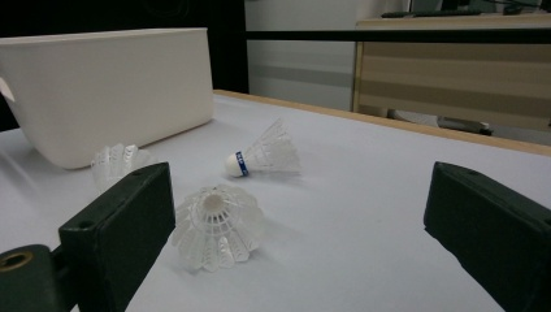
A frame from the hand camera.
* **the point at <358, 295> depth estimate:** 0.18 m.
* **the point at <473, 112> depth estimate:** 1.23 m.
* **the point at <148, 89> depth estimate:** 0.38 m.
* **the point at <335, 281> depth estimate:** 0.19 m.
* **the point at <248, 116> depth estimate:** 0.51 m.
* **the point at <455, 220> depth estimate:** 0.08 m.
